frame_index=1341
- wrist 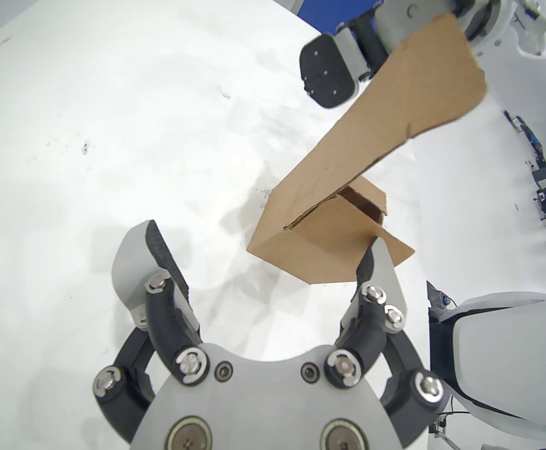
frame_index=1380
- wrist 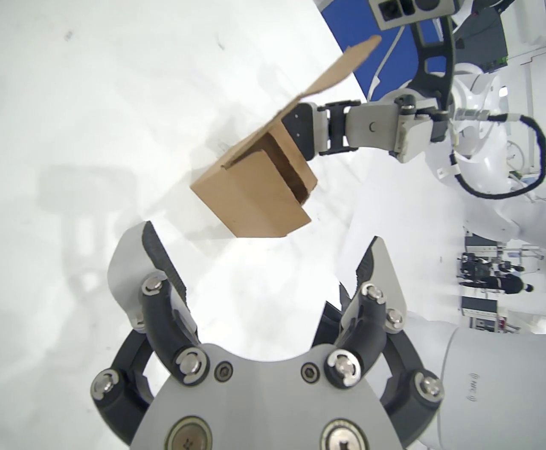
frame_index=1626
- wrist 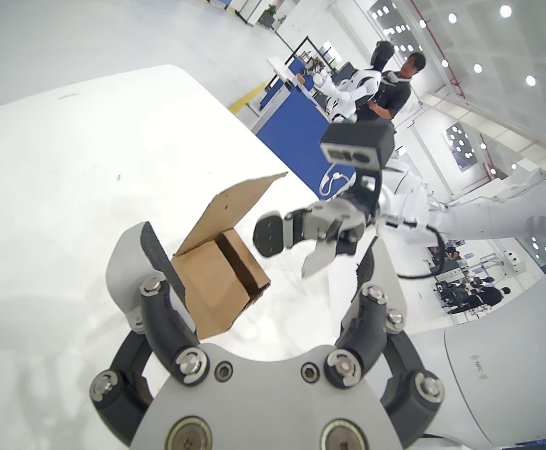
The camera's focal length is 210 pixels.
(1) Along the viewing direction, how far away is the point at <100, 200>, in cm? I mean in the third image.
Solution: 22.9
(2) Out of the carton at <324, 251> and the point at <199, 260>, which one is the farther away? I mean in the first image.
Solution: point at <199, 260>
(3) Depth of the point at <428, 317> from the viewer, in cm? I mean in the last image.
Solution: 359.6
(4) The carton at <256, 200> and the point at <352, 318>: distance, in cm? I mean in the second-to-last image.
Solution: 11.4
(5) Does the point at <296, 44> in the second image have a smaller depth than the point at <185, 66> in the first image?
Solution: No
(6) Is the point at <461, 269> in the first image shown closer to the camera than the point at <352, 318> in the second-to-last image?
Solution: No
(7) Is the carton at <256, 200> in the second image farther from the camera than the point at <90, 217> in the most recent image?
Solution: No
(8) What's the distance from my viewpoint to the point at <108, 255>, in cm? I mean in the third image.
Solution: 20.7
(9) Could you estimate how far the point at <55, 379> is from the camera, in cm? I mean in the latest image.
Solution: 13.7
